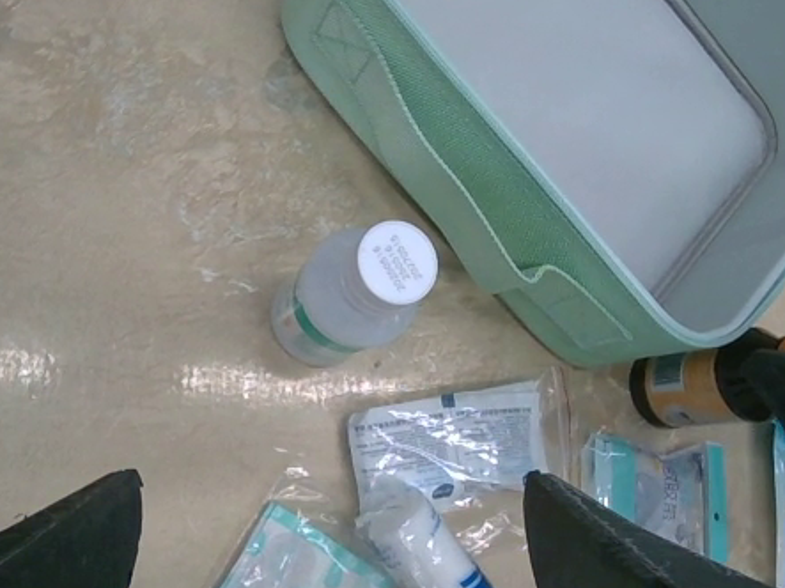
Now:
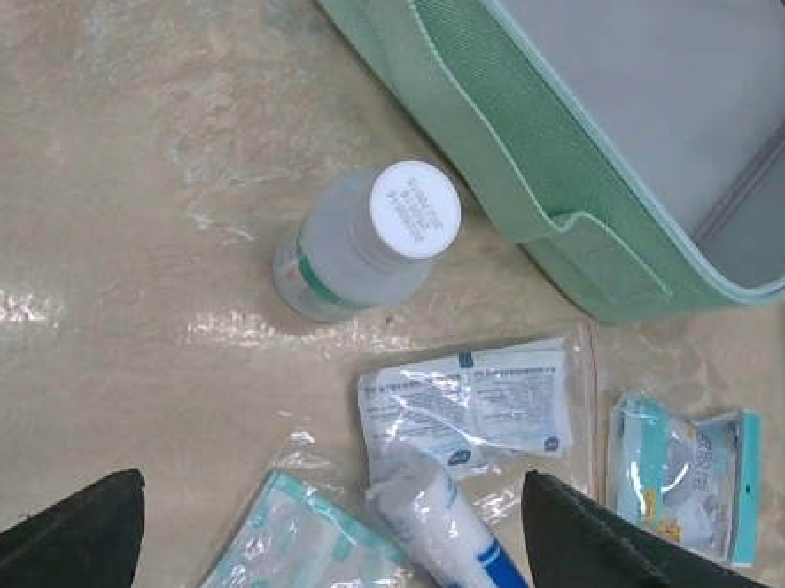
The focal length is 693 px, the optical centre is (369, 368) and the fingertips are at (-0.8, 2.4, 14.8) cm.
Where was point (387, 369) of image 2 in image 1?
[375, 408]
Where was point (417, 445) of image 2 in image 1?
[403, 479]
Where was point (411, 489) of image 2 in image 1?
[398, 518]
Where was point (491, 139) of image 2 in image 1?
[466, 201]
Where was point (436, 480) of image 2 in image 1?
[421, 510]
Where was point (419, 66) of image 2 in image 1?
[402, 138]
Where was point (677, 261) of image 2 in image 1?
[635, 308]
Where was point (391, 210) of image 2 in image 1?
[376, 263]
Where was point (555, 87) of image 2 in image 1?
[521, 157]
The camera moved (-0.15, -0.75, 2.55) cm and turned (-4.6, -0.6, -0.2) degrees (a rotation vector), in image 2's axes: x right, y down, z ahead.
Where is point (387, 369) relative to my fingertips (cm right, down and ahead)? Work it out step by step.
Same point in image 1: (375, 408)
Lens distortion: small
Corrected for the turn = (375, 408) rotated by (4.6, 0.6, 0.2) degrees = (382, 352)
Shift in y = 352 - 369 = -17 px
Pixels from centre = 352 - 368 = -16 px
Depth = (focal length * move down - pixels from centre * move ahead) / shift = (693 * (-0.75) - (-16) * 2.55) / (-17) = (-519.75 - (-40.8)) / (-17) = -478.95 / (-17) = 28.2 cm
Right of the camera = (x - centre x) * depth / focal length = (387 - 369) * 28.2 / 693 = 0.7 cm
Down from the camera = (y - centre y) * depth / focal length = (369 - 368) * 28.2 / 693 = 0.0 cm
Offset = (right, down, depth) - fingertips = (0.7, 0.0, 28.2) - (-0.8, 2.4, 14.8) = (1.5, -2.4, 13.4) cm
Between the fingers? no
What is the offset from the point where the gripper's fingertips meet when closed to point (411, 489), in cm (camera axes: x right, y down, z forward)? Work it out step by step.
Same point in image 1: (398, 518)
Lens distortion: small
Corrected for the turn = (398, 518) rotated by (4.6, 0.6, 0.2) degrees = (404, 461)
Shift in y = 461 - 489 = -28 px
Pixels from centre = 461 - 368 = 93 px
Depth = (focal length * move down - pixels from centre * move ahead) / shift = (693 * (-0.75) - 93 * 2.55) / (-28) = (-519.75 - 237.15) / (-28) = -756.9 / (-28) = 27.0 cm
Right of the camera = (x - centre x) * depth / focal length = (411 - 369) * 27.0 / 693 = 1.6 cm
Down from the camera = (y - centre y) * depth / focal length = (489 - 368) * 27.0 / 693 = 4.7 cm
Offset = (right, down, depth) - fingertips = (1.6, 4.7, 27.0) - (-0.8, 2.4, 14.8) = (2.4, 2.3, 12.2) cm
Between the fingers? no
